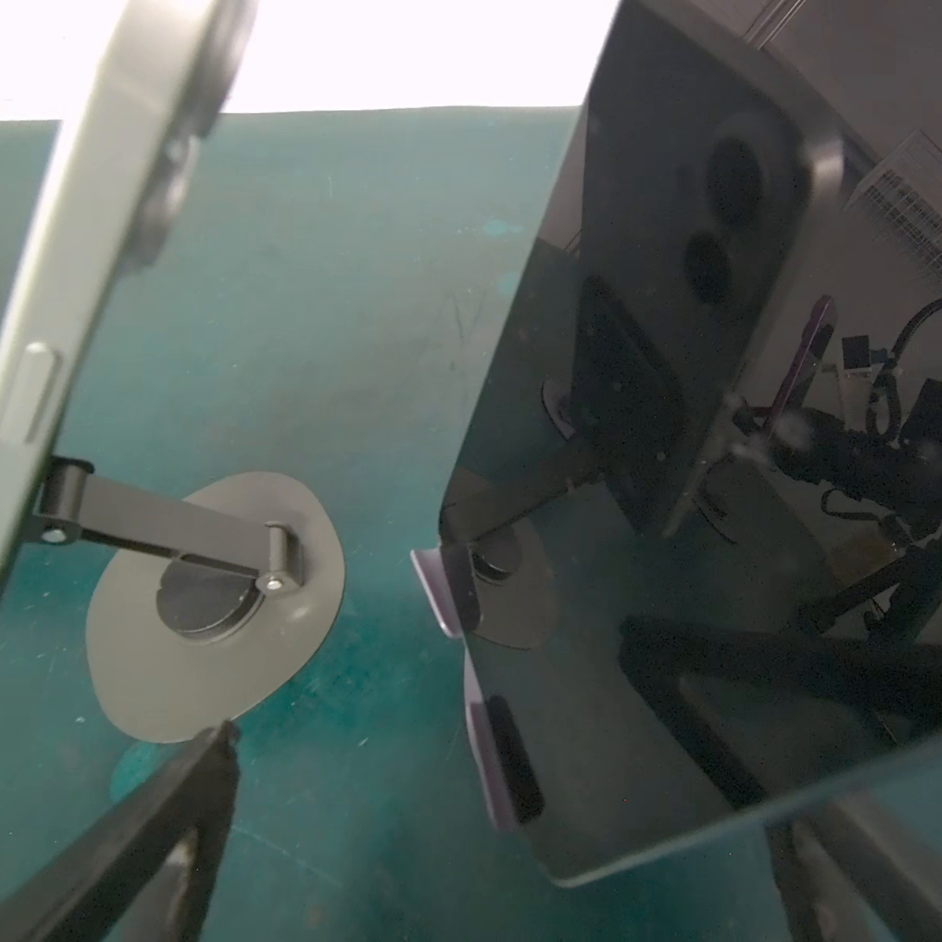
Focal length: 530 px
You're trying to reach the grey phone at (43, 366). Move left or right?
That's left.
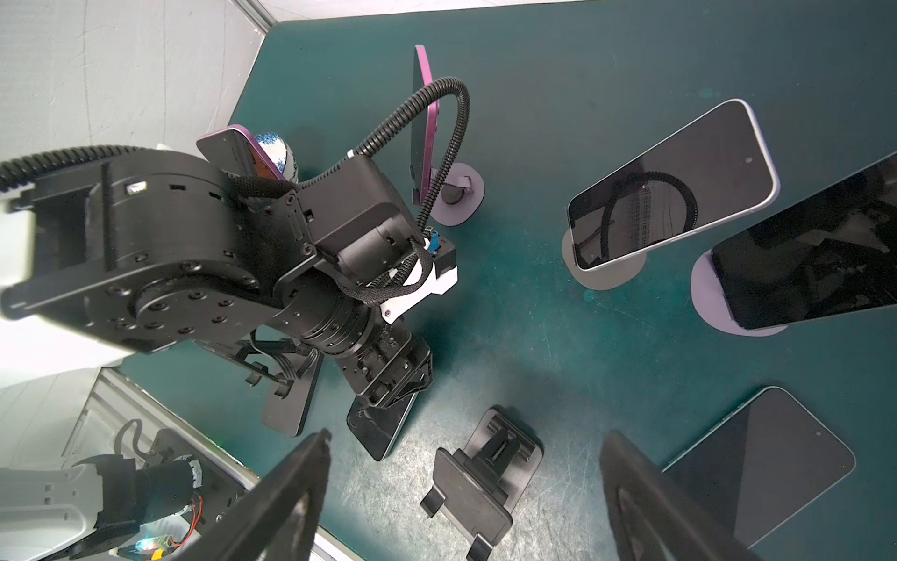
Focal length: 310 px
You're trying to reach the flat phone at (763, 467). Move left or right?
That's right.
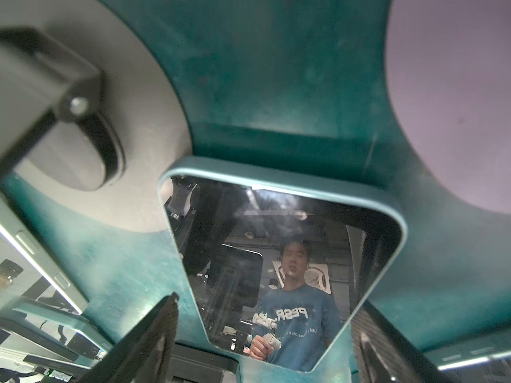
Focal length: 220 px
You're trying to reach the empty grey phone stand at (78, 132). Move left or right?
That's left.
